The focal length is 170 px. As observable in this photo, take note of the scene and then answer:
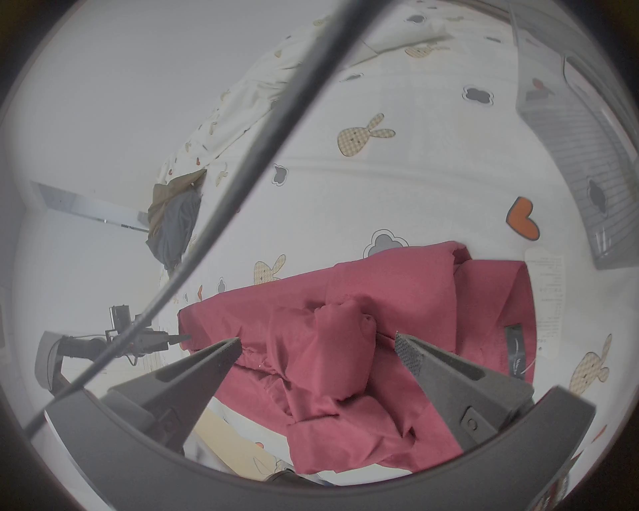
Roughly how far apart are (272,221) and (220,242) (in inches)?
7.59

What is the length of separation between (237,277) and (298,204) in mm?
188

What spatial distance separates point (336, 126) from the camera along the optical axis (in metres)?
0.239

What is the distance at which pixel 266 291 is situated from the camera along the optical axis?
0.245 m

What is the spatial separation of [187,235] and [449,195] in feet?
2.405

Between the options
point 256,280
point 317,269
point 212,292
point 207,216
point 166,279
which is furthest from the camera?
point 166,279

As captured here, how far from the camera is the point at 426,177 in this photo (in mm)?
156

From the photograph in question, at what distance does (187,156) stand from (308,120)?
0.901 meters

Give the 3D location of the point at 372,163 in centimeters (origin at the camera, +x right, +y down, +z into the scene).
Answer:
(6.7, -11.4, 19.5)

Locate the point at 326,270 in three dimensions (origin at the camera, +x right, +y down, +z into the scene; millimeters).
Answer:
(9, 17, 196)

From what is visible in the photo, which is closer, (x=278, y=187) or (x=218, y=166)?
(x=278, y=187)

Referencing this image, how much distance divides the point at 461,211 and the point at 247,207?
0.356 metres

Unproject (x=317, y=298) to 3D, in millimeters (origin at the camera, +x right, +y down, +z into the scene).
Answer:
(-2, 49, 194)

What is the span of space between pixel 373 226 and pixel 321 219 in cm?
7.1

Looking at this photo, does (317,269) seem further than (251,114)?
No

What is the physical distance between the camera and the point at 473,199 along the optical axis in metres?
0.127

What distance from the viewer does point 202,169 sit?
1.995 ft

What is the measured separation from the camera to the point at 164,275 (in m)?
0.789

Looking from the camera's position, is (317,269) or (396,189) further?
(317,269)

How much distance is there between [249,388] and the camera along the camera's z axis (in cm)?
24.1

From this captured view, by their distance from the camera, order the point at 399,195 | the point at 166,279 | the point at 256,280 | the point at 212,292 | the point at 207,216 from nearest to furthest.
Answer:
1. the point at 399,195
2. the point at 256,280
3. the point at 212,292
4. the point at 207,216
5. the point at 166,279

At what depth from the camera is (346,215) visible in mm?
204

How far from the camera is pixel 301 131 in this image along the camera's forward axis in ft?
0.932
